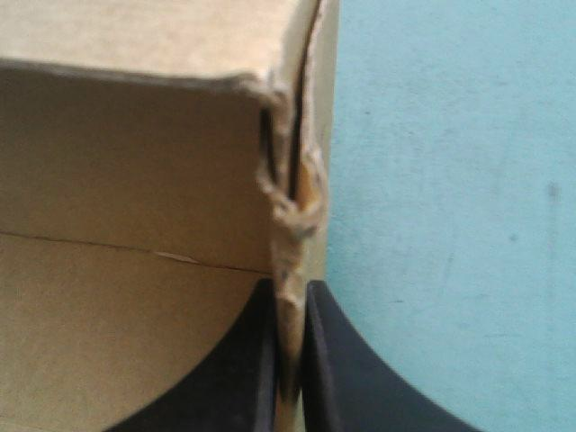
> Could you check which is nearer to the camera, the spot at <316, 294> or the spot at <505, 342>? Tell me briefly.
The spot at <316, 294> is closer.
> Judging by depth only, is the spot at <443, 208> nearer to the viewer than the spot at <284, 394>?
No
> Depth to the spot at <559, 131>, please. Tell me briefly.
Approximately 10.7 inches.
